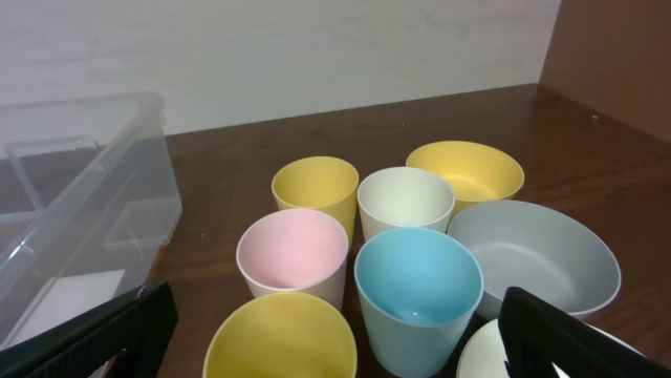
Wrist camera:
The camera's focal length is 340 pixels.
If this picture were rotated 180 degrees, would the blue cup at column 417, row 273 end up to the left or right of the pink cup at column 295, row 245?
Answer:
left
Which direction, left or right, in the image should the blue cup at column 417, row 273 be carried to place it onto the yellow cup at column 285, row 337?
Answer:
left
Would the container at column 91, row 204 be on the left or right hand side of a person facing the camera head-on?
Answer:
right
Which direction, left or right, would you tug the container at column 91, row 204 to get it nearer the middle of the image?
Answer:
right
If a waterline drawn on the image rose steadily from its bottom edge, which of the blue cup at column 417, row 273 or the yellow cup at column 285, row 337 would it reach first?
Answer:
the yellow cup
